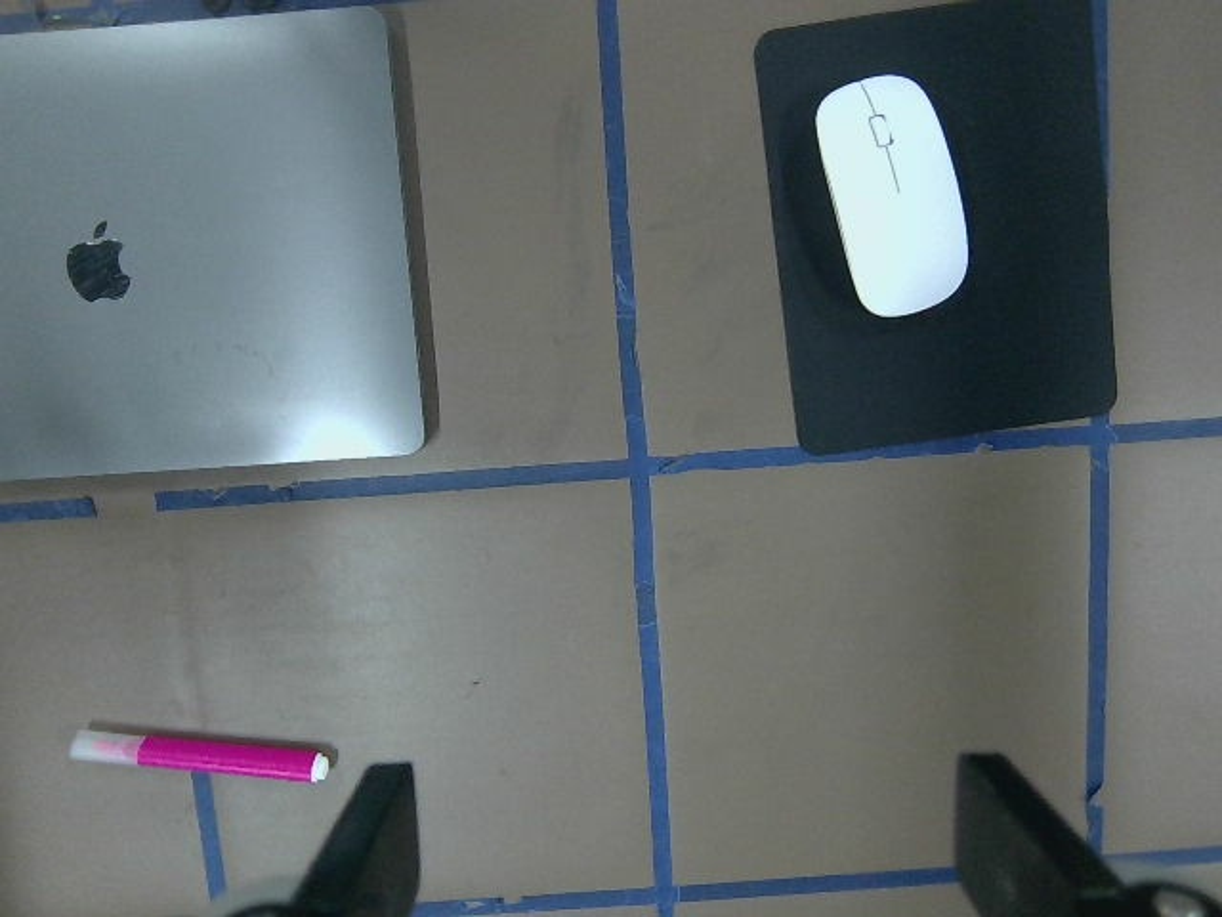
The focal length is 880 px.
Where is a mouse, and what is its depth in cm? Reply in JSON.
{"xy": [892, 193], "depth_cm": 41.2}
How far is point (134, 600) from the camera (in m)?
0.46
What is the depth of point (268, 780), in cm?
47.8
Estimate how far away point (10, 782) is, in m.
0.48
